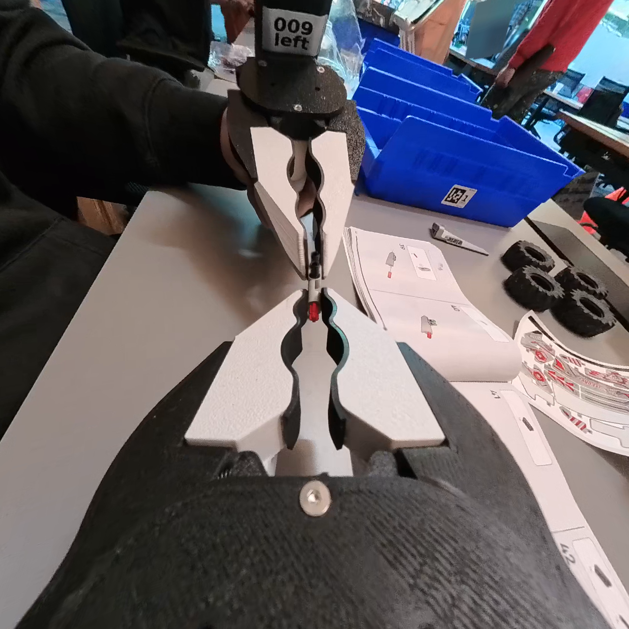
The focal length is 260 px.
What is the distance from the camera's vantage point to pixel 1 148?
0.790 ft

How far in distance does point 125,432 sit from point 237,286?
121 mm

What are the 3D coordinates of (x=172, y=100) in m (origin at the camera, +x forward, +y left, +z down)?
(0.232, 0.124, -0.188)

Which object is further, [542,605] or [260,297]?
[260,297]

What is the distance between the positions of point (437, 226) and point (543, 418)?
24.3 cm

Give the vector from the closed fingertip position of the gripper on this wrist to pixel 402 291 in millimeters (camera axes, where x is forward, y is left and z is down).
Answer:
(110, -88, -8)

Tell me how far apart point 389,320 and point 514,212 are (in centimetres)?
35.9

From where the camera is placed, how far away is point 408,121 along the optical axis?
292 mm

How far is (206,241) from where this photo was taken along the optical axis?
24.0 centimetres

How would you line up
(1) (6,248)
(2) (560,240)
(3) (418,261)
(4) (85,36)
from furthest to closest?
(4) (85,36) → (2) (560,240) → (3) (418,261) → (1) (6,248)

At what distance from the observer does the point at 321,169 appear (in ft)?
0.550

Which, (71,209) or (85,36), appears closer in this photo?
(71,209)

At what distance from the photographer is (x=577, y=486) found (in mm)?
189

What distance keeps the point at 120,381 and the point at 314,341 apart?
0.125m

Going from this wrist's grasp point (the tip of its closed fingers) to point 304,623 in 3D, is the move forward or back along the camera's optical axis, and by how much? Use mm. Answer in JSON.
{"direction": "back", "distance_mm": 116}

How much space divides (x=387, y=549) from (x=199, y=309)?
0.609ft

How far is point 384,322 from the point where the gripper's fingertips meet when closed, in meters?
0.084

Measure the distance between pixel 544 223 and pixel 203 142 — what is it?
588 mm

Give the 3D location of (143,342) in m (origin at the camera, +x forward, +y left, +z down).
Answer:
(0.170, 0.110, 0.018)

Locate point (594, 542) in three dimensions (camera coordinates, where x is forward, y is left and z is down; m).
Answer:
(0.167, -0.177, 0.144)

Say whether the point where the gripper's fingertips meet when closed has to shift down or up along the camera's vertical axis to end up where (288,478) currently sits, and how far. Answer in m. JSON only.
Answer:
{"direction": "down", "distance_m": 0.047}

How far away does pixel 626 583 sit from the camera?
15.7cm

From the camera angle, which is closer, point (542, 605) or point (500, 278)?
point (542, 605)

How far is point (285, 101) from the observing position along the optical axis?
17.2cm

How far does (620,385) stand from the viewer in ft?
0.814

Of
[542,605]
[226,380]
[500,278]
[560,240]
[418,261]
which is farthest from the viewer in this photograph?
[560,240]

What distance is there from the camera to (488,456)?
60mm
